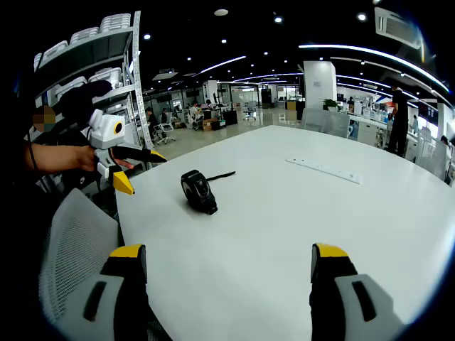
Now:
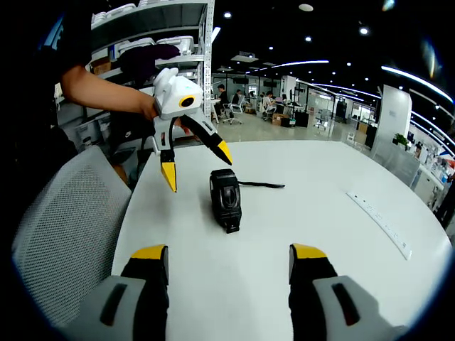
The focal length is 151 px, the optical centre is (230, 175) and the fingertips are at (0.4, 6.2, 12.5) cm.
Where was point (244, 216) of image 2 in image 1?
[215, 200]
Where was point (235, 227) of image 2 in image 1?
[215, 207]
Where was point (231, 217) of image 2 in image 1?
[208, 201]
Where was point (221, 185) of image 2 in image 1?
[193, 180]
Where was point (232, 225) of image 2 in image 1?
[212, 206]
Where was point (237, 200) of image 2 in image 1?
[208, 188]
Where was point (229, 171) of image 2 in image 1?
[195, 171]
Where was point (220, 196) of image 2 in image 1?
[195, 188]
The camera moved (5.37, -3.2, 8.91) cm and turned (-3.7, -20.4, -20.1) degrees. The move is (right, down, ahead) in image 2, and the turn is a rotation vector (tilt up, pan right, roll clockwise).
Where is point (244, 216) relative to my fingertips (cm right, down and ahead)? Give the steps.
Same point in image 1: (215, 200)
Lens distortion: small
Corrected for the turn = (215, 200) rotated by (3.7, 20.4, 20.1) degrees = (262, 193)
Shift in y = 193 - 216 = -23 px
Pixels from centre = 193 - 175 = 18 px
Depth = (focal length × move down - pixels from centre × move ahead) / shift = (151 × (-3.2) - 18 × 8.91) / (-23) = (-483.2 - 160.38) / (-23) = -643.58 / (-23) = 28.0 cm
Right of the camera ≈ 2.7 cm
Down from the camera ≈ 7.9 cm
From the fingertips = (right, down, depth) - fingertips = (2.7, 7.9, 28.0) - (0.4, 6.2, 12.5) = (2.3, 1.7, 15.5) cm
Between the fingers? no
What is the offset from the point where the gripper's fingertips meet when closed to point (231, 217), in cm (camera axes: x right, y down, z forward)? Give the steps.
Same point in image 1: (208, 201)
Lens distortion: small
Corrected for the turn = (208, 201) rotated by (3.7, 20.4, 20.1) degrees = (255, 192)
Shift in y = 192 - 217 = -25 px
Pixels from centre = 192 - 175 = 17 px
Depth = (focal length × move down - pixels from centre × move ahead) / shift = (151 × (-3.2) - 17 × 8.91) / (-25) = (-483.2 - 151.47) / (-25) = -634.67 / (-25) = 25.4 cm
Right of the camera ≈ 0.2 cm
Down from the camera ≈ 7.3 cm
From the fingertips = (right, down, depth) - fingertips = (0.2, 7.3, 25.4) - (0.4, 6.2, 12.5) = (-0.2, 1.1, 12.9) cm
Between the fingers? no
